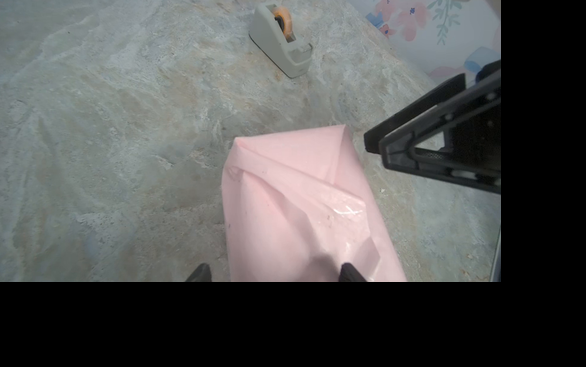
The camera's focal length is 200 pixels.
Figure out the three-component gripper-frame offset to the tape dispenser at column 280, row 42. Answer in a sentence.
Move the gripper 1.0 cm to the right, 9.6 cm up and 31.1 cm forward.

